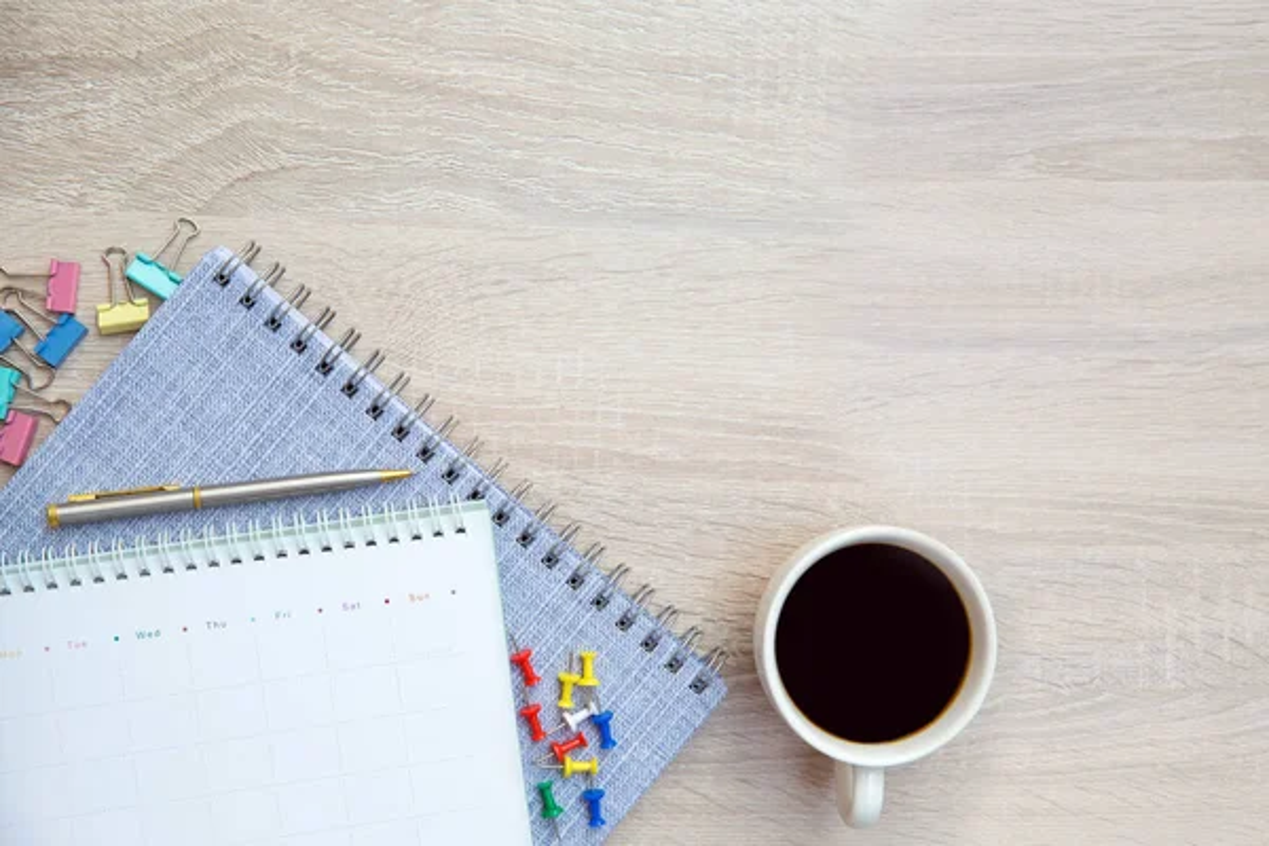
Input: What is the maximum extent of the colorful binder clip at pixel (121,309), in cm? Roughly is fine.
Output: The real-world length of the colorful binder clip at pixel (121,309) comes to approximately 3 cm.
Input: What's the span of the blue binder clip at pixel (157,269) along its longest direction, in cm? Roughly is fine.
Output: In real life, the blue binder clip at pixel (157,269) is about 3 cm long.
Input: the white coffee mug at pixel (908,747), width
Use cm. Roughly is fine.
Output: A grasp on the white coffee mug at pixel (908,747) requires a jaw opening of about 9 cm.
